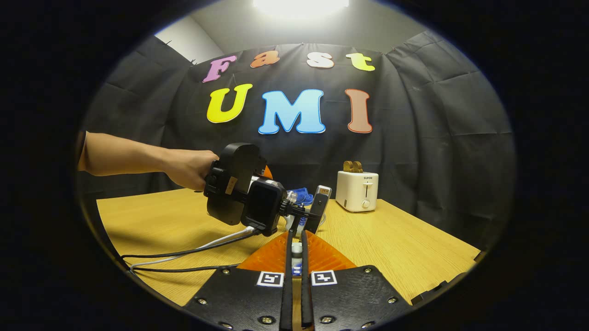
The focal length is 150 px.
- point (253, 93) distance from viewpoint: 75.9 cm.
- range point (306, 139) to point (223, 259): 67.6 cm.
- point (315, 146) compared to point (223, 259), nearer: Point (223, 259).
- point (309, 189) distance from lens: 76.6 cm.
- point (306, 139) depth estimate: 73.7 cm.
- real distance point (253, 93) to point (354, 87): 61.9 cm.
